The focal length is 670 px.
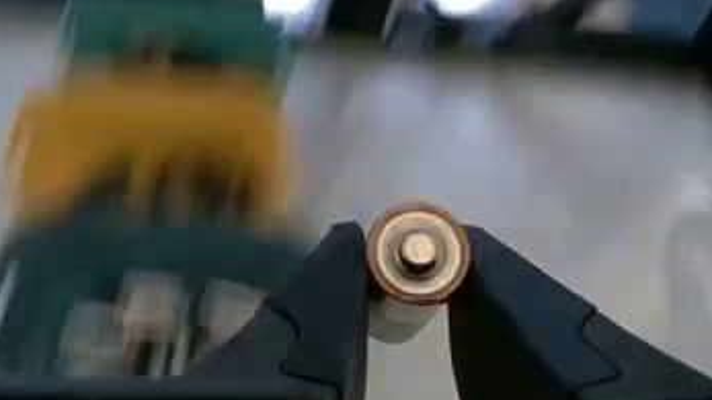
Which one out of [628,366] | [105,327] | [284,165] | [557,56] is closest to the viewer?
[628,366]

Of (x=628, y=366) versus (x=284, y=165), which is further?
(x=284, y=165)

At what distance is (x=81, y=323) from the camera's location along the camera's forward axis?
33.9 cm

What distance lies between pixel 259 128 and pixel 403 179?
0.391ft

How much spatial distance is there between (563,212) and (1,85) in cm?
41.6

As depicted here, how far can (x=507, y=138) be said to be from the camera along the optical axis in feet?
1.797

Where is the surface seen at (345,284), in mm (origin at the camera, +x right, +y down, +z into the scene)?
(-1, 10, 84)

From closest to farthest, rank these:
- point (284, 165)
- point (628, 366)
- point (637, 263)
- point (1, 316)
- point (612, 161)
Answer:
point (628, 366) < point (1, 316) < point (284, 165) < point (637, 263) < point (612, 161)

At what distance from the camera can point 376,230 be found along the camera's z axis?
0.302 ft

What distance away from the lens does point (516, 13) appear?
2.072 feet

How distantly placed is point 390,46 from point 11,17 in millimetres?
321

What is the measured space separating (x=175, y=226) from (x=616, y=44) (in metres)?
0.516

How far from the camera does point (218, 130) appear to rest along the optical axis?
1.398 ft

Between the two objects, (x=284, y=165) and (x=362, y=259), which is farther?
(x=284, y=165)

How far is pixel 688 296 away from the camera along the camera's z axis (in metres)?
0.468

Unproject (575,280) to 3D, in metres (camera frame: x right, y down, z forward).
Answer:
(0.145, 0.052, 0.454)

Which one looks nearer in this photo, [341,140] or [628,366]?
[628,366]

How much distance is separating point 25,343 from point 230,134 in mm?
174

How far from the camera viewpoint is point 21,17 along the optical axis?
50.9 cm

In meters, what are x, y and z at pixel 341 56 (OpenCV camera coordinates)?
(-0.013, -0.126, 0.574)

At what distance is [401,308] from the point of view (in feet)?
0.306

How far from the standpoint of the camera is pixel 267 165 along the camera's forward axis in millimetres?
426
